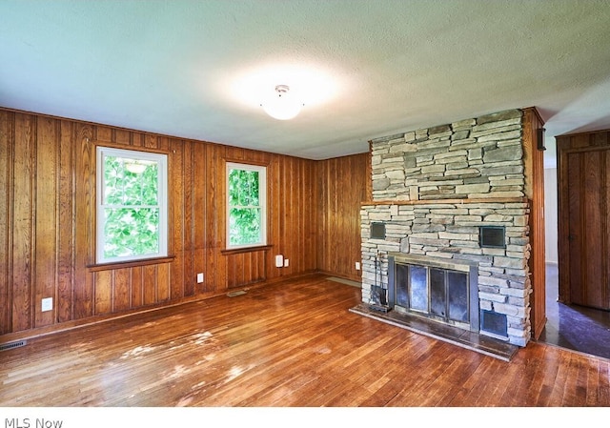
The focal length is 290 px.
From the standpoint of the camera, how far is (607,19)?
1.56 m

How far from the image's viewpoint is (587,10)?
1.50m

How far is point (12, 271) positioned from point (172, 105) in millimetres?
2382

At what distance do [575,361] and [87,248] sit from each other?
5052 mm

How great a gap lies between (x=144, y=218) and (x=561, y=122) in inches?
207

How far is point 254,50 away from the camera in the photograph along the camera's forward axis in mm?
1880

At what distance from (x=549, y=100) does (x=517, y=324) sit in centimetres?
212

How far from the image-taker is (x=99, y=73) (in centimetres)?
221

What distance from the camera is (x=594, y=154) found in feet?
12.6

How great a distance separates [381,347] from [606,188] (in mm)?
3670

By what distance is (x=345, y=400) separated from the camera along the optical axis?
2033 mm

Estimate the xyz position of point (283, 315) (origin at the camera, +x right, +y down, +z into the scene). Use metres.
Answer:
(-0.27, 1.28, 3.69)

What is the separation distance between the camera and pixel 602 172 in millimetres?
3807

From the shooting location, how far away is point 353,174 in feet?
18.3

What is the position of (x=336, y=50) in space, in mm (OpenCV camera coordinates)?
(205, -1045, 1885)

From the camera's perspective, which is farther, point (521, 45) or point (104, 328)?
point (104, 328)

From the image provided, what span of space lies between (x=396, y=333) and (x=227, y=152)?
11.6ft

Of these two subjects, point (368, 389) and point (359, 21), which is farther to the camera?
point (368, 389)

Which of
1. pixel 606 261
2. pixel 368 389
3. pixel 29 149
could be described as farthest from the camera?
pixel 606 261

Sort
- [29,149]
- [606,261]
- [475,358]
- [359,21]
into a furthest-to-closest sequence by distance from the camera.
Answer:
[606,261] > [29,149] > [475,358] > [359,21]

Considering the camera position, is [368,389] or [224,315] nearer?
[368,389]

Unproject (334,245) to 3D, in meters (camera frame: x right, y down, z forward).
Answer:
(0.58, 0.63, 5.91)

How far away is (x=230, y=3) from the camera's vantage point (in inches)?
57.2
